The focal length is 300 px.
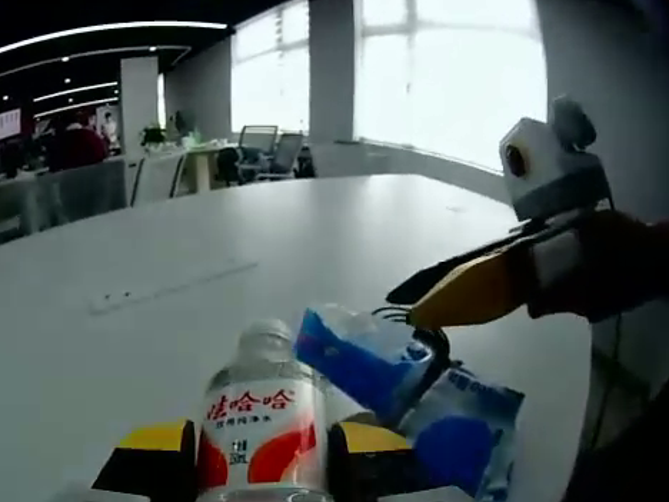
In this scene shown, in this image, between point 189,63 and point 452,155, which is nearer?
point 452,155

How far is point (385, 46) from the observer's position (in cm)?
248.0

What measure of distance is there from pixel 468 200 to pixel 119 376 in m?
1.502

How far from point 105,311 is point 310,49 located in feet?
11.717

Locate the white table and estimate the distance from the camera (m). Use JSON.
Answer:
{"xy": [49, 348], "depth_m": 0.245}

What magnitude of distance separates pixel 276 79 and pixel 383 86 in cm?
162.0

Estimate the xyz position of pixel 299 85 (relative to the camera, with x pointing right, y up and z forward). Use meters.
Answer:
(-0.340, 2.038, 3.306)

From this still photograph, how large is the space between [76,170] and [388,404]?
1179 mm

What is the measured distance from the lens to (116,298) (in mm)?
370

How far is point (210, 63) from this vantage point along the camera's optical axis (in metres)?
4.281

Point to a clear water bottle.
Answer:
[262, 455]

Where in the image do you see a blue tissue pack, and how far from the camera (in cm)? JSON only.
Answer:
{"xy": [360, 356], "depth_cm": 26.6}

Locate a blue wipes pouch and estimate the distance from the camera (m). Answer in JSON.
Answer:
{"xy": [459, 434], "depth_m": 0.225}

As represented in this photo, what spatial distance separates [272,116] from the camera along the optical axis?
12.312ft

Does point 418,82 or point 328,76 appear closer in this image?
point 418,82

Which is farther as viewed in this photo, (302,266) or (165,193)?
(165,193)

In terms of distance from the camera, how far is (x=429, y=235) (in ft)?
2.447

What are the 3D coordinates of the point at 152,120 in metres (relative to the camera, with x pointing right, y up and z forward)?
(-2.891, 2.274, 4.050)

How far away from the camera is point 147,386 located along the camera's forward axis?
0.796 feet

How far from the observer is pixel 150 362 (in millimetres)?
274

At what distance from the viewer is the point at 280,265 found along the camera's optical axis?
0.515m
